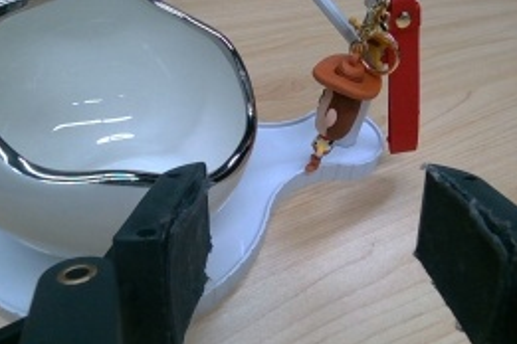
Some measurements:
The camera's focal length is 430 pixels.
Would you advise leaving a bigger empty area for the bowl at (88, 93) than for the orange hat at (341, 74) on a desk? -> yes
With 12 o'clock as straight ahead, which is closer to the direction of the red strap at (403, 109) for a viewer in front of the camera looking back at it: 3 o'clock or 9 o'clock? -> 9 o'clock
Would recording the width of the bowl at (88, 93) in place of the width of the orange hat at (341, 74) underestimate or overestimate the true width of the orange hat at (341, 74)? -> overestimate
